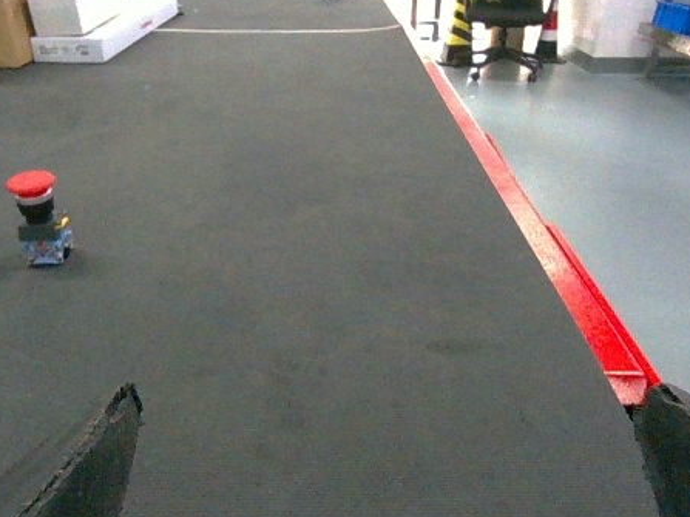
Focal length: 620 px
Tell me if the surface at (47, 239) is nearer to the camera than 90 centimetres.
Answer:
yes
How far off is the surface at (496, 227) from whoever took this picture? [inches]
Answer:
24.8 inches
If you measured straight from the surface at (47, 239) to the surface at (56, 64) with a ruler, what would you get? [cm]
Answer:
77.5 centimetres
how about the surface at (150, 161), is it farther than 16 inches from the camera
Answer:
yes
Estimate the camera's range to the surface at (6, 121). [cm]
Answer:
88.2 centimetres
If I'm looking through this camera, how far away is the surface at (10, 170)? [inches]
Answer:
28.7 inches
